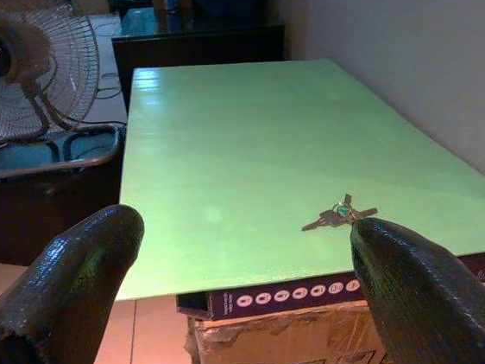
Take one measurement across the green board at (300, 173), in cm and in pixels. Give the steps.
Real size ≈ 44.5 cm
Edges: (122, 184), (464, 163)
Apparent size = √((464 − 122)² + (184 − 163)²) = 343 px
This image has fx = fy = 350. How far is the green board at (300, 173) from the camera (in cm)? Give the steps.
Distance = focal length × real size ÷ apparent size = 350 × 44.5 ÷ 343 = 45.4 cm
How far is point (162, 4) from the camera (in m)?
1.27
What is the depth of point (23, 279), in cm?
6.6
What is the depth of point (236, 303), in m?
0.34
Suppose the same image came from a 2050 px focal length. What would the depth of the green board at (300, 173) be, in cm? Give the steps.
Distance = focal length × real size ÷ apparent size = 2050 × 44.5 ÷ 343 = 266.0 cm
